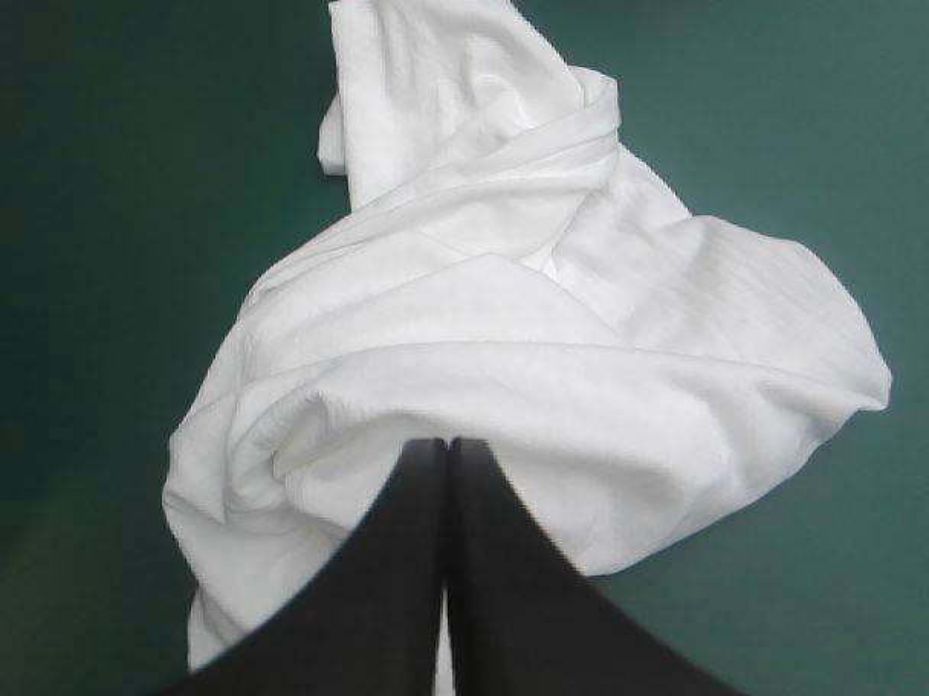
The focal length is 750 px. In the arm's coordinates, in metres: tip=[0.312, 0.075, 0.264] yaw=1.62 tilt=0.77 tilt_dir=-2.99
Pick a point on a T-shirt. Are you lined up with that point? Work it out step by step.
T-shirt: pixel (563, 301)
Where the gripper would land if lowered straight down: (481, 563)
Offset right in the image ~ 0.035 m
Offset up in the image ~ 0.098 m
Image right, in the arm's axes = (cos(yaw), sin(yaw)) = (cos(1.62), sin(1.62)) = (-0.049, 0.999)
Image up, in the arm's axes = (-sin(yaw), cos(yaw)) = (-0.999, -0.049)
Move = offset right * image right + offset up * image up = 0.035 * (-0.049, 0.999) + 0.098 * (-0.999, -0.049) = (-0.100, 0.030) m
Target = tip + move = (0.312, 0.075) + (-0.100, 0.030) = (0.212, 0.105) m
Distance to move = sqrt((-0.100)**2 + 0.030**2) = 0.104 m
Lined up (within 0.02 m)? 0.104 >= 0.02, so no
